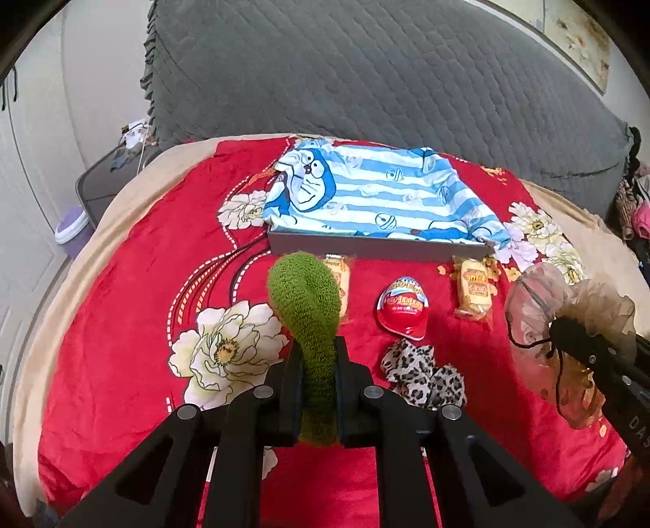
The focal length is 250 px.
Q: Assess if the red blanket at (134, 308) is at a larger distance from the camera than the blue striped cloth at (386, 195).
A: no
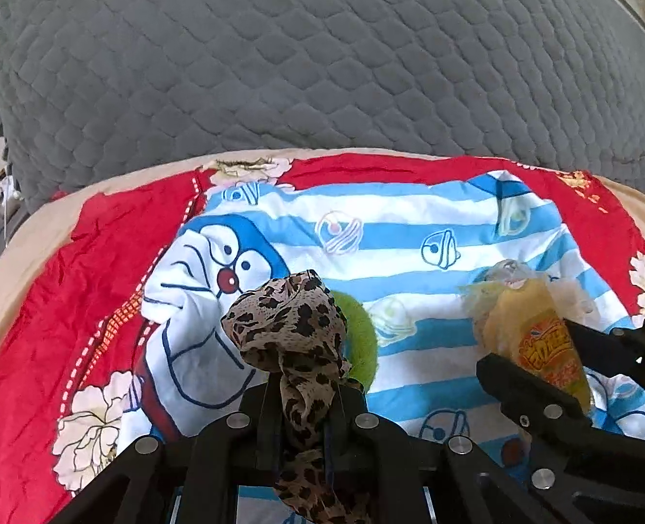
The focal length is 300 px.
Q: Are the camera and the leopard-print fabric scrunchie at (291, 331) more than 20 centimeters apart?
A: no
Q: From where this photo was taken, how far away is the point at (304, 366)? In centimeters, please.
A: 8.5 centimeters
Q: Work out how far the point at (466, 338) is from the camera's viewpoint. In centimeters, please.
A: 18.4 centimeters
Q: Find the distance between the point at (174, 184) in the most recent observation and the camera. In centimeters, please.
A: 31.6 centimeters
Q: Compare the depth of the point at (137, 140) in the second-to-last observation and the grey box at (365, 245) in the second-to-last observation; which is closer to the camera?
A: the grey box at (365, 245) in the second-to-last observation
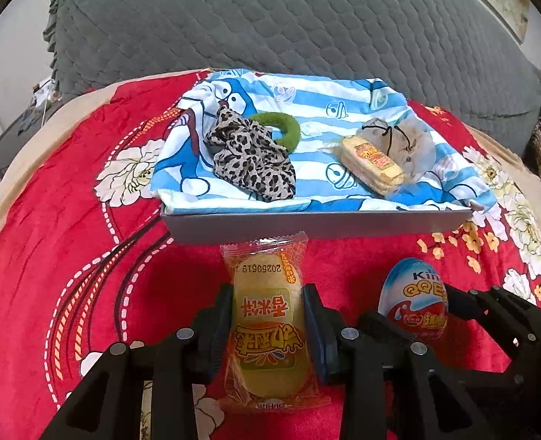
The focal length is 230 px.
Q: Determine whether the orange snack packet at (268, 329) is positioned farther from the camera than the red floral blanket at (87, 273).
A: no
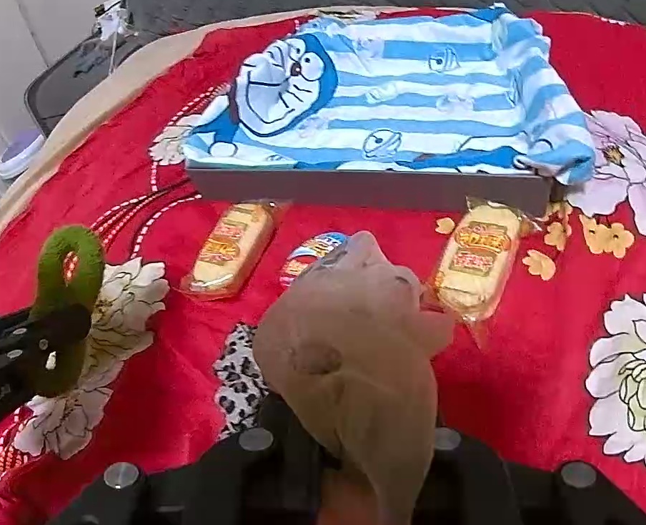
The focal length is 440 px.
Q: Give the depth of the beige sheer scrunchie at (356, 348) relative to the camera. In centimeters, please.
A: 8.7 centimeters
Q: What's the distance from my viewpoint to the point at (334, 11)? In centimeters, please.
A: 58.6 centimeters
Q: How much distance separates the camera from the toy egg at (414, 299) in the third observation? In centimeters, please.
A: 10.9 centimeters
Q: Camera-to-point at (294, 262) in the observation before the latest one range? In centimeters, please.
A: 12.5 centimeters
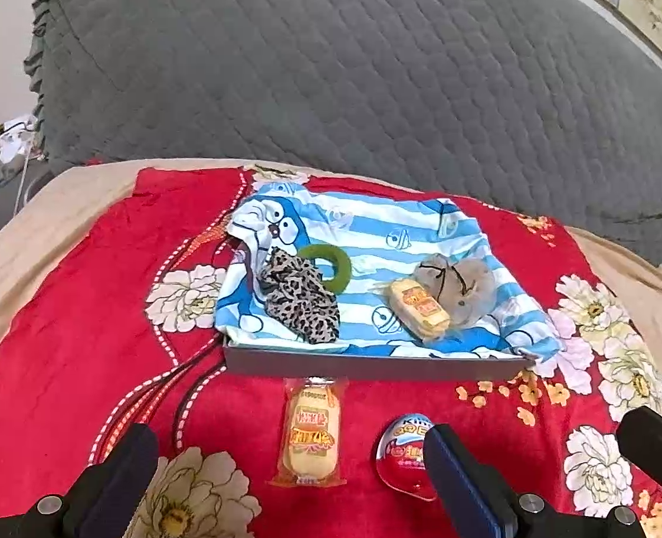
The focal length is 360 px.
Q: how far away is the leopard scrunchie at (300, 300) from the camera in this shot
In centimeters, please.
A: 33.6 centimeters
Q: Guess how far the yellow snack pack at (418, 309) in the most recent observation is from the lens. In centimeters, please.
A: 36.3 centimeters
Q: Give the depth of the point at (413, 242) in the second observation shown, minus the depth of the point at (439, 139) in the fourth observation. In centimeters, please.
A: -12.6 centimeters
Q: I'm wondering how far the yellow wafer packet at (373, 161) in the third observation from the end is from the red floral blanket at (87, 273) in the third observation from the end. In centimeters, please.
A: 26.9 centimeters
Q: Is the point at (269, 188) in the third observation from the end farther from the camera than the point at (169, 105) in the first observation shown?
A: no
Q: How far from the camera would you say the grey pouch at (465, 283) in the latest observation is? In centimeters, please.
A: 38.9 centimeters
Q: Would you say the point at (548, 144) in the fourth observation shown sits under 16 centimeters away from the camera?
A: no
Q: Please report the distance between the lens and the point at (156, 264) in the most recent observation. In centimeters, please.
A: 36.9 centimeters
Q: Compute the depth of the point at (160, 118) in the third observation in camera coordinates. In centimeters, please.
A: 25.5 centimeters
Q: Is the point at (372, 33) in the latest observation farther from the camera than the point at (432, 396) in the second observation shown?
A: yes
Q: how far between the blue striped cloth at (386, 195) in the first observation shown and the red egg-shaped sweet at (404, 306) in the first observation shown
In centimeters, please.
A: 24.5 centimeters
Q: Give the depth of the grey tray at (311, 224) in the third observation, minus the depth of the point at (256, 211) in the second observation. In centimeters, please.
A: -5.2 centimeters
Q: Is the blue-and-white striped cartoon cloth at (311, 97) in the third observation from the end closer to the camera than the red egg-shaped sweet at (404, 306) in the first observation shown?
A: no
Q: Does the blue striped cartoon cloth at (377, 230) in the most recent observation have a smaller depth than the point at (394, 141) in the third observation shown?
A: no
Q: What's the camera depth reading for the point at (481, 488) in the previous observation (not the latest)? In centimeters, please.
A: 6.4 centimeters
